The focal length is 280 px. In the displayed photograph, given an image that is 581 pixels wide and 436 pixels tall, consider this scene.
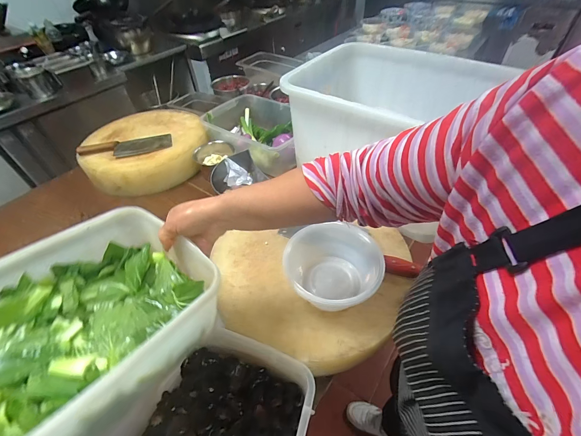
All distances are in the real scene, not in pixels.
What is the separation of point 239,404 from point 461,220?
1.393 feet

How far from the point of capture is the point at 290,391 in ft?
1.494

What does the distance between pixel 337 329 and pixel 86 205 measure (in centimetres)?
83.8

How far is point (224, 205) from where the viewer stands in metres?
0.359

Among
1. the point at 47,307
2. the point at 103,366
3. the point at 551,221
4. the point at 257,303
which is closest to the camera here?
the point at 551,221

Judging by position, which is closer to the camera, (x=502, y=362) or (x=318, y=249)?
(x=502, y=362)

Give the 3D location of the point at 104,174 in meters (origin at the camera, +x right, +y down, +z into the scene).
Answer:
(-0.550, -0.128, 0.827)

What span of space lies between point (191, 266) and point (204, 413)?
0.250 meters

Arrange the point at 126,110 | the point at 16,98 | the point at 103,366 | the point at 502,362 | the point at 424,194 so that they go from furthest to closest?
1. the point at 126,110
2. the point at 16,98
3. the point at 103,366
4. the point at 424,194
5. the point at 502,362

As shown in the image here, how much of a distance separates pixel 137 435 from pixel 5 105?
160.5 centimetres

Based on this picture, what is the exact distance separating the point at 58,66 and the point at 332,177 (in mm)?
1723

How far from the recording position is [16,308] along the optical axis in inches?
13.00

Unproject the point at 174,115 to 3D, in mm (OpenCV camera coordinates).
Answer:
(-436, -384, 1051)

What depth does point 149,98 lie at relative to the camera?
1.953 meters

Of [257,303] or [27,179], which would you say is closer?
[257,303]

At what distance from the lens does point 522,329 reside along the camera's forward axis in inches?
7.31

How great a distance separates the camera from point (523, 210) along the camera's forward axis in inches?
7.53

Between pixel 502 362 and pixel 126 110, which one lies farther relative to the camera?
pixel 126 110

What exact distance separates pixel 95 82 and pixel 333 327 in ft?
5.796

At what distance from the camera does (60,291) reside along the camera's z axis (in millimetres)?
356

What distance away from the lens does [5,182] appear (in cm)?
144.2

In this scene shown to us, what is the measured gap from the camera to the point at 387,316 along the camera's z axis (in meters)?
0.488

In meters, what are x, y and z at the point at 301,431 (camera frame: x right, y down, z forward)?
(0.014, 0.270, 0.354)
